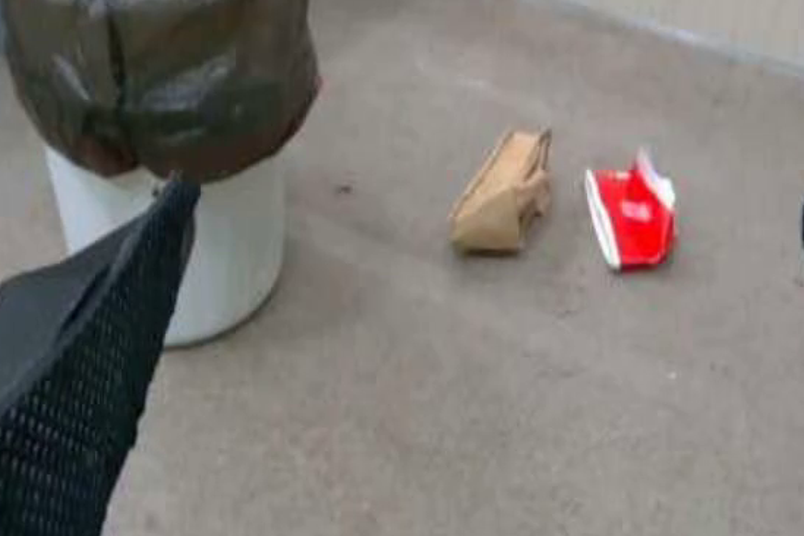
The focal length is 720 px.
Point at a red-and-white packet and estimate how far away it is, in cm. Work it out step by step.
Location: (630, 201)
Edges: (594, 221), (675, 201)
Span in pixels = √((675 - 594)² + (221 - 201)²) = 83 px
Actual span ≈ 9.3 cm
Depth = focal length × actual span / span in pixels = 720 × 9.3 / 83 = 80.7 cm
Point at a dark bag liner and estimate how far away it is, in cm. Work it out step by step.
Location: (161, 50)
Edges: (6, 48), (307, 22)
Span in pixels = √((307 - 6)² + (48 - 22)²) = 302 px
Actual span ≈ 22.7 cm
Depth = focal length × actual span / span in pixels = 720 × 22.7 / 302 = 54.1 cm
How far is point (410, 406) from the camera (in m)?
0.626
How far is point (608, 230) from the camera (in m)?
0.827
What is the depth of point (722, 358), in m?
0.706
